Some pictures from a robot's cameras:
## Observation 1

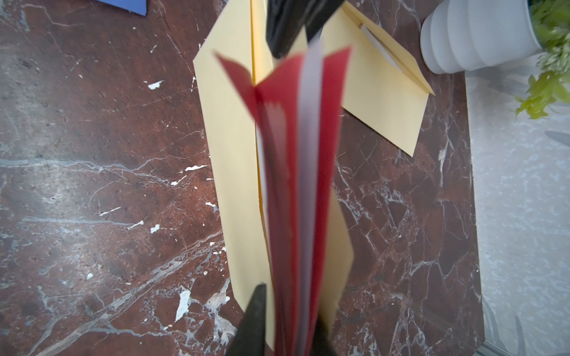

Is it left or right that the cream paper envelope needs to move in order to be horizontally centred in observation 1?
left
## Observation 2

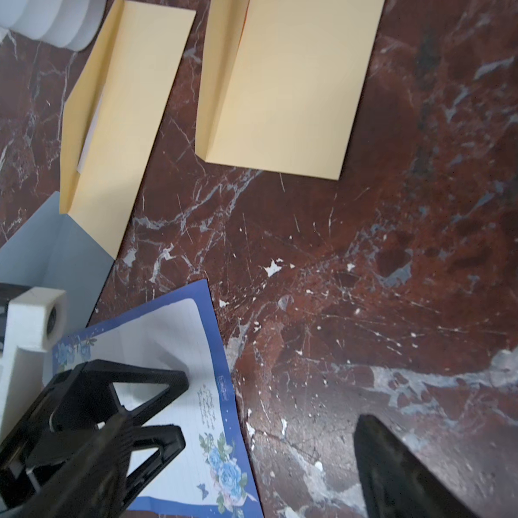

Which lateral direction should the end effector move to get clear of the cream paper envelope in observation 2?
right
